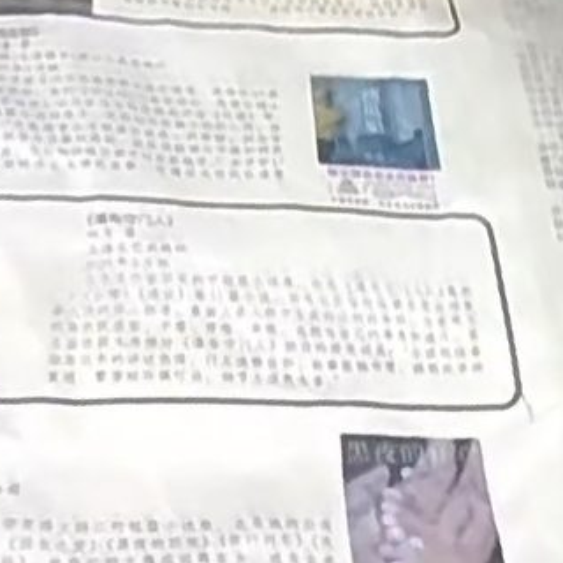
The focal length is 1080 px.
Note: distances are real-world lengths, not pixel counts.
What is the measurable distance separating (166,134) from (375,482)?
0.319 feet

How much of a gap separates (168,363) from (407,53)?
111 mm

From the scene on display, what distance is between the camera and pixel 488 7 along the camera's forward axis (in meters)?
0.295

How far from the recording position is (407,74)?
0.277m

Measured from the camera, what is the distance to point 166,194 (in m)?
0.244

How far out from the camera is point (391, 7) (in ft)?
0.954

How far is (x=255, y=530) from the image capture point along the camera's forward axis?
0.201 meters

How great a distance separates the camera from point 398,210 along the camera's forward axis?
0.826ft

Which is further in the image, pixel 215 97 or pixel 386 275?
pixel 215 97

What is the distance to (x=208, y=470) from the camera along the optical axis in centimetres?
20.9

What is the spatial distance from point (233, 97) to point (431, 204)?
0.182 feet

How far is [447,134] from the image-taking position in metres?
0.267

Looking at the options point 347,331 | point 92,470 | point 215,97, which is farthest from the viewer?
point 215,97

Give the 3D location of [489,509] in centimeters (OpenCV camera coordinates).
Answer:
(4.1, 4.5, 21.2)

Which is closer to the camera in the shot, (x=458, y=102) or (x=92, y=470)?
(x=92, y=470)

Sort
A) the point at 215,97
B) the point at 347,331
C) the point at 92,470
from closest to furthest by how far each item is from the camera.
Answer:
the point at 92,470 < the point at 347,331 < the point at 215,97

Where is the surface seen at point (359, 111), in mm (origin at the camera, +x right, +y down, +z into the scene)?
(19, -42, 268)

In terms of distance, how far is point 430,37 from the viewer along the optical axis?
28.4cm

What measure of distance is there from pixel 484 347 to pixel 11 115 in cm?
12.1

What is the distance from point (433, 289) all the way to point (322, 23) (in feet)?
0.278

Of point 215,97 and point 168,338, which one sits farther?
point 215,97

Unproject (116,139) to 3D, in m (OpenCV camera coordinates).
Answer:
(-0.038, -0.033, 0.252)

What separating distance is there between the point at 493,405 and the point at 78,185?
0.103 metres
